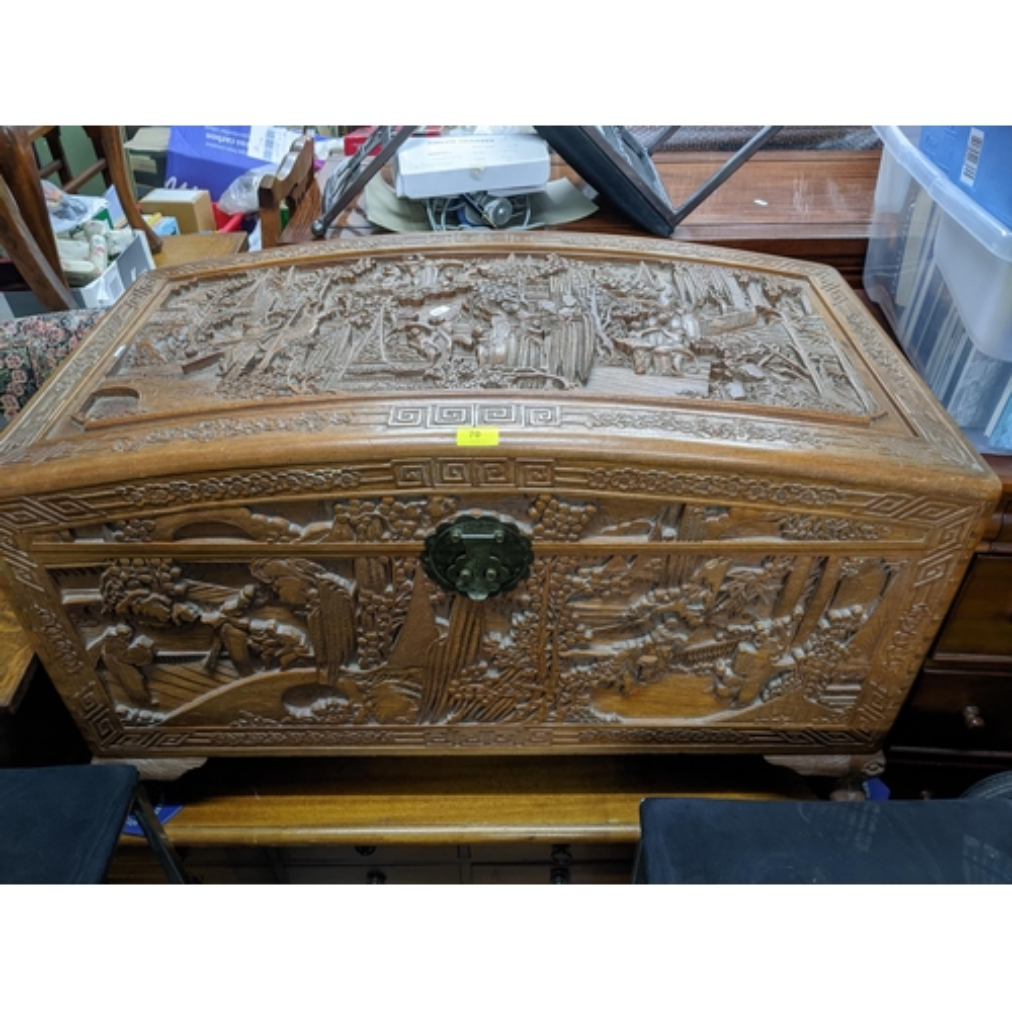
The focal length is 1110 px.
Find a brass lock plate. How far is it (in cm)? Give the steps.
Position in the image: (476, 555)
Opposite edges: (422, 555), (533, 557)
Size in pixels = √((533 - 422)² + (557 - 555)²) = 111 px
True size ≈ 11.6 cm
Depth = focal length · true size / size in pixels = 1110 · 11.6 / 111 = 116.0 cm
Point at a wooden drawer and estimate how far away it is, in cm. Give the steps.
Position in the image: (375, 875)
Opposite edges: (288, 875), (460, 875)
Size in pixels = 460 - 288 = 172 px
True size ≈ 21.8 cm
Depth = focal length · true size / size in pixels = 1110 · 21.8 / 172 = 140.7 cm
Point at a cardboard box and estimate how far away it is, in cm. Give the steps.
Position in the image: (221, 154)
Opposite edges: (166, 164), (294, 140)
Size in pixels = √((294 - 166)² + (164 - 140)²) = 130 px
True size ≈ 25.9 cm
Depth = focal length · true size / size in pixels = 1110 · 25.9 / 130 = 221.1 cm
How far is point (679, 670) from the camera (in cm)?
123.9
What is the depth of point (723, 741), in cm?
128.5
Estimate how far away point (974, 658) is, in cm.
131.8
